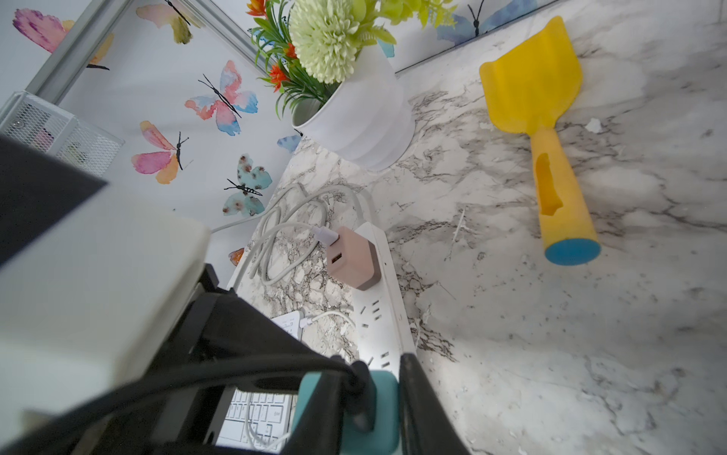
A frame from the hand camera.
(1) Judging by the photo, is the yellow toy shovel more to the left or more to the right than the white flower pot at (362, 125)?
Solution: right
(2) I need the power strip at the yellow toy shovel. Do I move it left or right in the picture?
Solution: right
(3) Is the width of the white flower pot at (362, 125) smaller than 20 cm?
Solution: yep
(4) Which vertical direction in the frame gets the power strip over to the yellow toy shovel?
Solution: up
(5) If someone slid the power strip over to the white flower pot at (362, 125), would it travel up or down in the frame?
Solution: up
